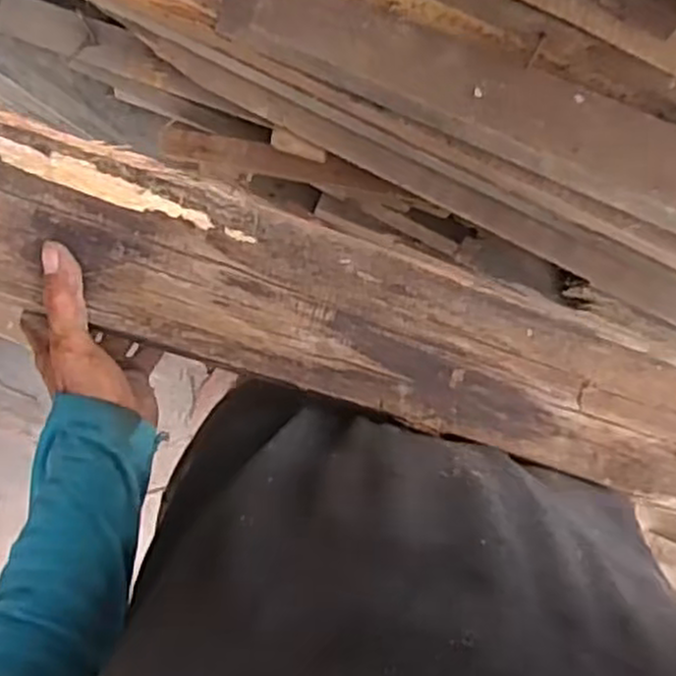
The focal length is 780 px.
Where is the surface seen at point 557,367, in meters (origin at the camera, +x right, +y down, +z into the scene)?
(0.164, 0.020, 0.620)

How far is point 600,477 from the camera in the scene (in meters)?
0.630

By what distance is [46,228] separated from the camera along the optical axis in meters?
0.466

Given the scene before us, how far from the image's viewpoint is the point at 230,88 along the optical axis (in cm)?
74.8

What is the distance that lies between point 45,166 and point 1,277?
7.5 cm

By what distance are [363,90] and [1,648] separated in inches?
17.45

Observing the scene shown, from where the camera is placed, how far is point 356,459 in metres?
0.446

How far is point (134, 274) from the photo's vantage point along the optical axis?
49.1cm

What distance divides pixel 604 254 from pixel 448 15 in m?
0.281

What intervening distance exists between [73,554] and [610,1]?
17.91 inches

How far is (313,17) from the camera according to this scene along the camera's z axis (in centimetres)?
56.2

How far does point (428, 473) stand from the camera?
42.9 centimetres

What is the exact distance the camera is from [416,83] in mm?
576

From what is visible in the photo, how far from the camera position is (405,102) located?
22.99 inches

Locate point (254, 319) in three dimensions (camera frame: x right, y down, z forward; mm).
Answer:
(-58, -14, 523)

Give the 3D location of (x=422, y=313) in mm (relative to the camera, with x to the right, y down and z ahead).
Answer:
(58, -20, 576)

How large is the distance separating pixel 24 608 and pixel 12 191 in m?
0.244
